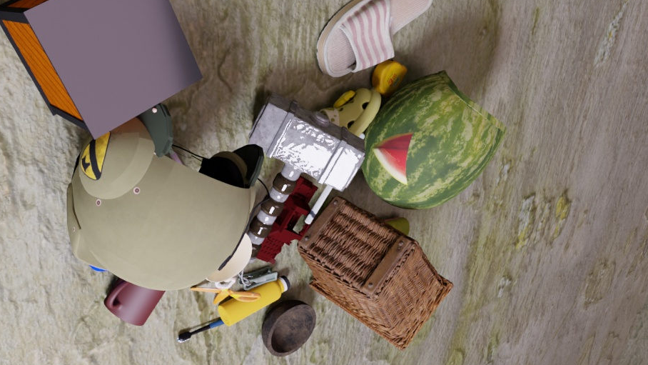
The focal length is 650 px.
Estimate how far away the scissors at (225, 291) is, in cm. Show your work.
Opposite edges: (190, 288), (259, 297)
Physical size parallel to the image plane: about 12.2 cm
Apparent size = sqrt((259 - 190)^2 + (297 - 288)^2) = 70 px
Distance = focal length * physical size / apparent size = 650 * 12.2 / 70 = 113.3 cm
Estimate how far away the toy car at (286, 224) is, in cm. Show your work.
Opposite edges: (313, 183), (268, 262)
Physical size parallel to the image plane: about 16.2 cm
Apparent size = sqrt((313 - 268)^2 + (262 - 183)^2) = 91 px
Distance = focal length * physical size / apparent size = 650 * 16.2 / 91 = 115.7 cm
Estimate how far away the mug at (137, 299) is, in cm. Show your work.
Opposite edges: (107, 291), (155, 307)
Physical size parallel to the image plane: about 7.8 cm
Apparent size = sqrt((155 - 107)^2 + (307 - 291)^2) = 51 px
Distance = focal length * physical size / apparent size = 650 * 7.8 / 51 = 99.4 cm
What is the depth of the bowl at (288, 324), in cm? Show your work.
Opposite edges: (287, 299), (287, 355)
Physical size parallel to the image plane: about 11.0 cm
Apparent size = 355 - 299 = 56 px
Distance = focal length * physical size / apparent size = 650 * 11.0 / 56 = 127.7 cm
